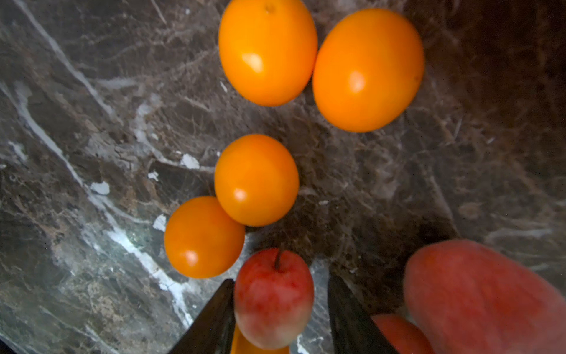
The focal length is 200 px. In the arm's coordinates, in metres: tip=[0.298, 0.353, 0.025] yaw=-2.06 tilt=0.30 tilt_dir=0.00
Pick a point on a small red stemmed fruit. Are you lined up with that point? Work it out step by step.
Small red stemmed fruit: at (273, 307)
Spot straight below the gripper: (283, 289)
Offset right in the image ≈ -0.002 m
Offset up in the image ≈ 0.007 m (measured parallel to the ground, though from here the point appears below the landing spot)
Image right, in the arm's axes = (cos(yaw), sin(yaw)) = (cos(-2.06), sin(-2.06)) = (-0.470, -0.883)
Image up, in the arm's axes = (-sin(yaw), cos(yaw)) = (0.883, -0.470)
Move = offset right * image right + offset up * image up = -0.002 * (-0.470, -0.883) + 0.007 * (0.883, -0.470) = (0.007, -0.002) m
Target = tip + move = (0.298, 0.353) + (0.007, -0.002) = (0.305, 0.351) m
Length of the move = sqrt(0.007^2 + (-0.002)^2) = 0.007 m
Lined up (within 0.02 m)? 0.007 < 0.02, so yes
